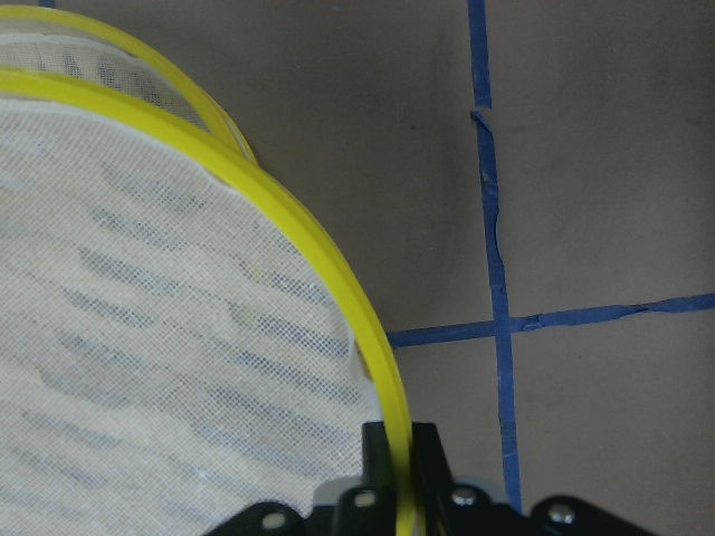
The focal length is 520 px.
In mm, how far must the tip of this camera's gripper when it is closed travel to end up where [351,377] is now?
27

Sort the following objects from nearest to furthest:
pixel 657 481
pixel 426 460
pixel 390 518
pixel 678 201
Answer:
pixel 390 518 → pixel 426 460 → pixel 678 201 → pixel 657 481

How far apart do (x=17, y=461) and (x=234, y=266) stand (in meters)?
0.097

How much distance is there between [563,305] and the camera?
0.324 metres

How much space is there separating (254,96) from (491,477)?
10.97 inches

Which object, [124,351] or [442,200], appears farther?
[442,200]

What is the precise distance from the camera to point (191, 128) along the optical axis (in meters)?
0.132

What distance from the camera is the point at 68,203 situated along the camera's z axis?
15.7 centimetres

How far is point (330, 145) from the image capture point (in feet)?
1.004

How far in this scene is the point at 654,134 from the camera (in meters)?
0.315

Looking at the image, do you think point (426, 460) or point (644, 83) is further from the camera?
point (644, 83)

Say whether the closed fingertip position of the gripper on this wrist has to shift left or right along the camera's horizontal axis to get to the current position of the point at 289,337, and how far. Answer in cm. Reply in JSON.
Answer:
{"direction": "left", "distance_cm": 3.4}

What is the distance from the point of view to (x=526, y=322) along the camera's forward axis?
325 mm

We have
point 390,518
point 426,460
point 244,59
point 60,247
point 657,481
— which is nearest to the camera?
point 390,518

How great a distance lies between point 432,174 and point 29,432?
23.5 centimetres

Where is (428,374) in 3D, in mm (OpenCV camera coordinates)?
(43, 67, 326)

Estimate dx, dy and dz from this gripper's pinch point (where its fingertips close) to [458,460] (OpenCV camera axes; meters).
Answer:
(0.052, 0.066, 0.173)

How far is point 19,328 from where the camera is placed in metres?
0.163

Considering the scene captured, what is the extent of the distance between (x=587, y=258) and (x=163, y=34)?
0.928 ft

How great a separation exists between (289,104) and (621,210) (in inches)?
8.30

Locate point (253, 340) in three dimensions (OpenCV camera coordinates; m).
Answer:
(-0.034, 0.023, 0.166)

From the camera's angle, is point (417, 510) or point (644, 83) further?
point (644, 83)

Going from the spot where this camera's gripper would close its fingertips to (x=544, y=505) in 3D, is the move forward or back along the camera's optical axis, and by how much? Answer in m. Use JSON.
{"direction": "back", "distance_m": 0.051}

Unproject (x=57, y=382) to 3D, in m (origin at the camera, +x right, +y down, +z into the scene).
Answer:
(-0.097, 0.037, 0.167)

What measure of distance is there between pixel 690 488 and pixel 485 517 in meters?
0.323

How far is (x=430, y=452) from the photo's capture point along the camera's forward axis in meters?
0.138

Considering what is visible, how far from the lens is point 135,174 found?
0.154m
